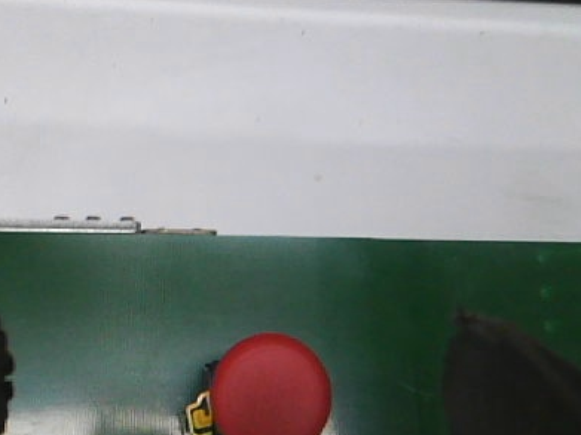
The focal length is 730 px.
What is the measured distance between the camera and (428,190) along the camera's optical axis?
406mm

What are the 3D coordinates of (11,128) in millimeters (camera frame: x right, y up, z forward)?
(-148, 47, 376)

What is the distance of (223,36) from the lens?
41.5 centimetres

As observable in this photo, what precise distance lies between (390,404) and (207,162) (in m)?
0.161

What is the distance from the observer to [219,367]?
23.1 cm

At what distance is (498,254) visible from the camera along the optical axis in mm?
329

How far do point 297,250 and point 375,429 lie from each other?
0.079m

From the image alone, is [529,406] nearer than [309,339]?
Yes

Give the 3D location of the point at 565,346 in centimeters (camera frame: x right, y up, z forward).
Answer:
(11.6, -5.5, 32.3)

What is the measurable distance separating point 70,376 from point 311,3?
0.259 m

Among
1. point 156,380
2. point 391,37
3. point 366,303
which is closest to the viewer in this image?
point 156,380

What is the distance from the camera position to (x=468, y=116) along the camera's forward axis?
1.394ft

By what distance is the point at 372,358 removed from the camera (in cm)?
30.8

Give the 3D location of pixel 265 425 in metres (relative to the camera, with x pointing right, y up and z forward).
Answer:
(-0.008, -0.062, 0.221)

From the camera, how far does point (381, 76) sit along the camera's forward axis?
1.391ft

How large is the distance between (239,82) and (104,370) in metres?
0.188

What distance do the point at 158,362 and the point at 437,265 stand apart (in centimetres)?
12.7

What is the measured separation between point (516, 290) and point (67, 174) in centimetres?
22.5

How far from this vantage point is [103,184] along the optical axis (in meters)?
0.376

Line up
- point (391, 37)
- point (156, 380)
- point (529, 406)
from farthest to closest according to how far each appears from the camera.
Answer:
point (391, 37) > point (156, 380) > point (529, 406)

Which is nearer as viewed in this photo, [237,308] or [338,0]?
[237,308]

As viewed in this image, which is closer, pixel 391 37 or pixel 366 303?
pixel 366 303

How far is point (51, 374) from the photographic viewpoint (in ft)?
0.930
